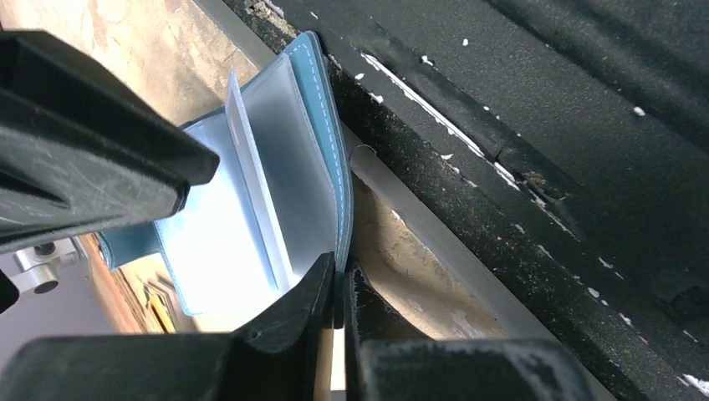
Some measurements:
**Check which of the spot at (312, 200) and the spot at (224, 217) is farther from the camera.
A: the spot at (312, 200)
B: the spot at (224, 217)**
B

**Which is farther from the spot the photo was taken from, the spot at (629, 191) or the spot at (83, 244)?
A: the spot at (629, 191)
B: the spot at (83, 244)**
B

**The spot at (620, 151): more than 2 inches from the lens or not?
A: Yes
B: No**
A

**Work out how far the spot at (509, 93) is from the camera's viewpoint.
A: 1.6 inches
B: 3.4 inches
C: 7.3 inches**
B

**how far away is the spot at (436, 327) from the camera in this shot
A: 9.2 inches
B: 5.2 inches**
B

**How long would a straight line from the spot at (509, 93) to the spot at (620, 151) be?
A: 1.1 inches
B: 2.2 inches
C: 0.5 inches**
A

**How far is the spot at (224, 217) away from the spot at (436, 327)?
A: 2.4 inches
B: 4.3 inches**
B

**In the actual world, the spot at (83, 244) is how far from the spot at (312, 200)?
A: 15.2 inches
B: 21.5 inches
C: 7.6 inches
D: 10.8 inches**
B

